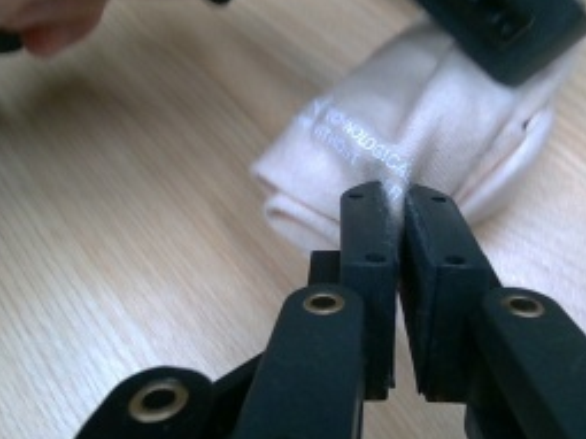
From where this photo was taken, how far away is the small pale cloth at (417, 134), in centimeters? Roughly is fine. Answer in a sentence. The z-distance from the camera to the small pale cloth at (417, 134) is 10cm.
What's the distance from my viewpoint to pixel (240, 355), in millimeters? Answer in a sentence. Measured from the camera, pixel (240, 355) is 121mm away.
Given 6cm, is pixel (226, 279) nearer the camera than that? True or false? false
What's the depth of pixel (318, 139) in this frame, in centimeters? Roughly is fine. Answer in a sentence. The range from the camera to pixel (318, 139) is 10cm.
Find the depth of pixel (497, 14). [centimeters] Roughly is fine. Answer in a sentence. The camera is separated from pixel (497, 14) by 10cm.
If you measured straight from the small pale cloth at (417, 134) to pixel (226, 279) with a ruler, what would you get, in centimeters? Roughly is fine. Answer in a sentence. The segment joining the small pale cloth at (417, 134) and pixel (226, 279) has a length of 6cm.
